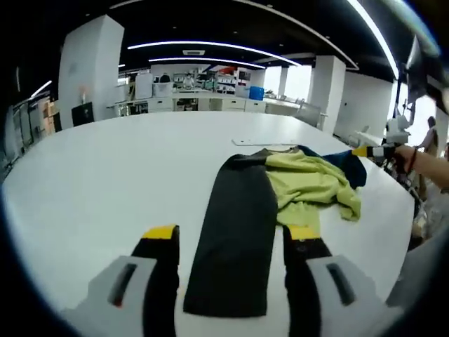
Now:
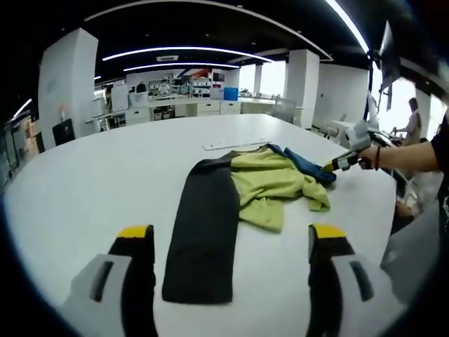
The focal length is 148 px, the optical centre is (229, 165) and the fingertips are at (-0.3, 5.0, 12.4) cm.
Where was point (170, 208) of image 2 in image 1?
[199, 204]
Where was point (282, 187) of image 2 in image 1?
[318, 192]
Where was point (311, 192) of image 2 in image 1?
[345, 198]
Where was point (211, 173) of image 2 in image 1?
[245, 169]
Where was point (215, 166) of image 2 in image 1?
[249, 162]
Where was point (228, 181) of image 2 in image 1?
[264, 180]
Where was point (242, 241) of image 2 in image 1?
[278, 246]
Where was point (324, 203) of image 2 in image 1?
[355, 211]
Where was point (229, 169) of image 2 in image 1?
[264, 167]
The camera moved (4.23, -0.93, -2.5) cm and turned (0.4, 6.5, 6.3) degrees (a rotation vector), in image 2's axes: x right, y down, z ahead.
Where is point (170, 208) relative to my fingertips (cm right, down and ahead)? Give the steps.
In image 1: (199, 204)
Lens distortion: too large to triangulate
Depth by eye ≈ 26.6 cm
Right of the camera ≈ -11.6 cm
Down from the camera ≈ 8.5 cm
Offset = (right, down, depth) − fingertips = (-11.6, 8.5, 26.6) − (-0.3, 5.0, 12.4) = (-11.3, 3.5, 14.2) cm
Would the fingertips close on that exact spot? no
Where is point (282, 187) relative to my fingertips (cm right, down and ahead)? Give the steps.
In image 1: (318, 192)
Lens distortion: too large to triangulate
Depth by eye ≈ 30.8 cm
Right of the camera ≈ 11.5 cm
Down from the camera ≈ 4.8 cm
Offset = (right, down, depth) − fingertips = (11.5, 4.8, 30.8) − (-0.3, 5.0, 12.4) = (11.8, -0.2, 18.4) cm
Would the fingertips close on that exact spot? no
